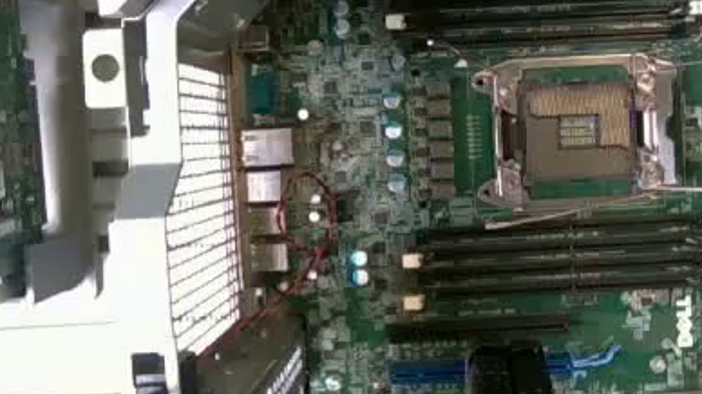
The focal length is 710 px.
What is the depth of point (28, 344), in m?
0.375
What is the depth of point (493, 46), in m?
0.356
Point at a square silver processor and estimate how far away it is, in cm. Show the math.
Pixel: (576, 116)
Edges: (622, 54), (630, 191)
Size in the image = sqrt((630 - 622)**2 + (191 - 54)**2) = 137 px
True size ~ 6.9 cm
Depth = focal length * true size / size in the image = 710 * 6.9 / 137 = 35.8 cm
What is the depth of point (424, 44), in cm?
35.5
